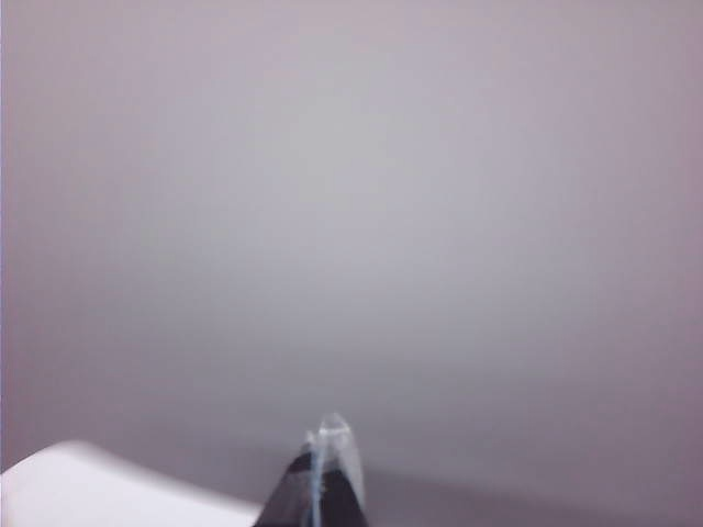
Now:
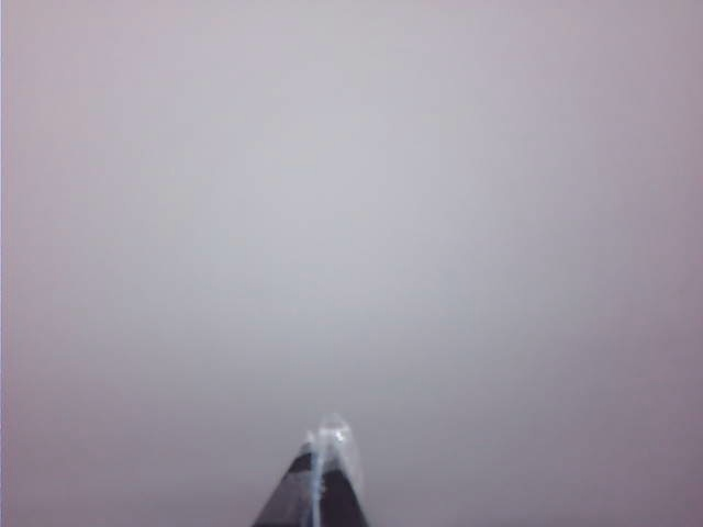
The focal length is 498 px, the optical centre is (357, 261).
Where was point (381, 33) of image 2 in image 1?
out of view
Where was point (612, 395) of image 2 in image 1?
out of view
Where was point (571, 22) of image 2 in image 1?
out of view
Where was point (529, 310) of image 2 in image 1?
out of view
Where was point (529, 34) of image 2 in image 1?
out of view
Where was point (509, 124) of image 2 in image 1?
out of view
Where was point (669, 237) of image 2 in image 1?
out of view
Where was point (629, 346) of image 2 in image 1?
out of view
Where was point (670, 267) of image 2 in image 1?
out of view
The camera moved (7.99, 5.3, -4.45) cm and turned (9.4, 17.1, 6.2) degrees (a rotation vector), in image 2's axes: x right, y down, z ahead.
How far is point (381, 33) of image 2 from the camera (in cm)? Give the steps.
In image 1: out of view, so can't triangulate
Estimated depth ~ 65.3 cm
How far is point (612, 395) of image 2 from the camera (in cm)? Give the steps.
In image 1: out of view, so can't triangulate
Estimated depth ~ 72.2 cm
